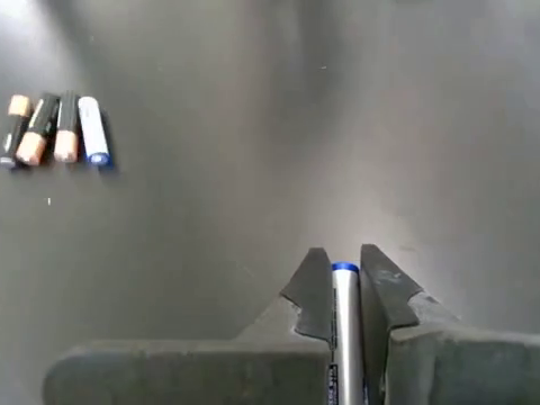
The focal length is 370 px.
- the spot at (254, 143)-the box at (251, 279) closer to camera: box not visible
- point-to-point distance the silver blue-capped battery at (343, 309)–the spot at (81, 95): 0.213 metres
